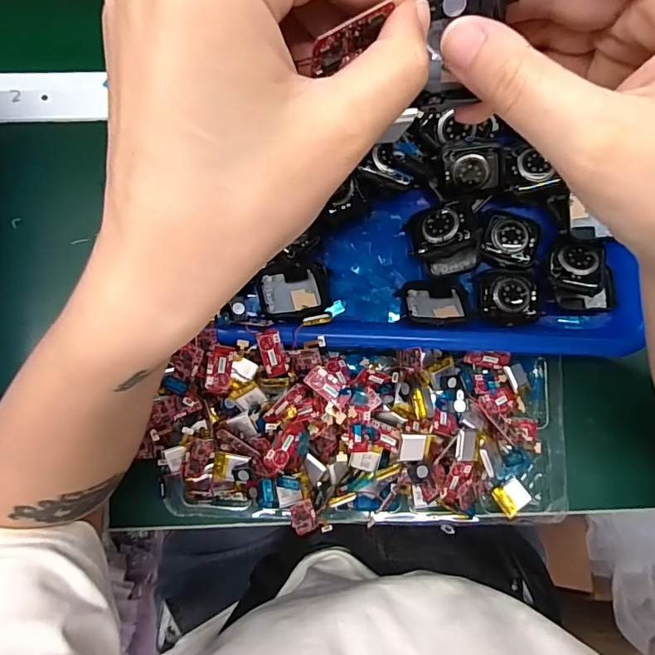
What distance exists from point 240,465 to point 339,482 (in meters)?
0.064

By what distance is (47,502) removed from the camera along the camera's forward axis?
218 mm

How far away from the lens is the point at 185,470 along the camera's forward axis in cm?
29.5

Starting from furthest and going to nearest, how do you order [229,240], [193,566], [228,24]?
[193,566]
[229,240]
[228,24]

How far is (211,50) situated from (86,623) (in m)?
0.243

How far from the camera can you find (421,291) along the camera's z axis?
321mm

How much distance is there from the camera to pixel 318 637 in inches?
9.60

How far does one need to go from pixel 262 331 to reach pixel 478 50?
0.187 m

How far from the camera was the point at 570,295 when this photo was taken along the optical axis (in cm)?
31.9

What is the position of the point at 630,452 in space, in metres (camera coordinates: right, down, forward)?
(0.206, 0.085, 0.319)

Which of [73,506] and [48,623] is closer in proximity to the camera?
[48,623]

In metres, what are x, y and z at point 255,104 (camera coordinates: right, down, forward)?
(-0.017, -0.052, 0.109)

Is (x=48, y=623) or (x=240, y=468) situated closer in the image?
(x=48, y=623)

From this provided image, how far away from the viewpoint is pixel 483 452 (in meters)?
0.290

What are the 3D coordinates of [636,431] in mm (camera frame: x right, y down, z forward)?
(211, 71, 320)

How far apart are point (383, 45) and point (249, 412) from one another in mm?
214

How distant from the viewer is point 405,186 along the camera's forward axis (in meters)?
0.312

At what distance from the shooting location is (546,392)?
0.320 m

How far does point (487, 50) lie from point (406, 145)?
0.171 metres

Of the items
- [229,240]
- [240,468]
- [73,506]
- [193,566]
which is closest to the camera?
[229,240]

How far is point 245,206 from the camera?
117 mm

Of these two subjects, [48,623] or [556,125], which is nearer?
[556,125]

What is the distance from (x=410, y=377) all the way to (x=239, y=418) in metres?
0.114
